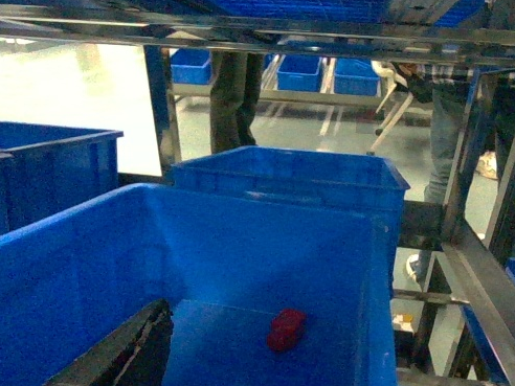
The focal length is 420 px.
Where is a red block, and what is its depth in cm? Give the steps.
Position in the image: (287, 328)
Opposite edges: (270, 326), (303, 336)
Apparent size = √((303 − 270)² + (336 − 326)²) = 34 px
Actual size ≈ 4.4 cm
Distance from the camera = focal length × actual size / apparent size = 420 × 4.4 / 34 = 54.4 cm
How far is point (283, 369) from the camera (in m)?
0.47
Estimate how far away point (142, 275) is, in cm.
56.1
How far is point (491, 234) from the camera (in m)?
0.88
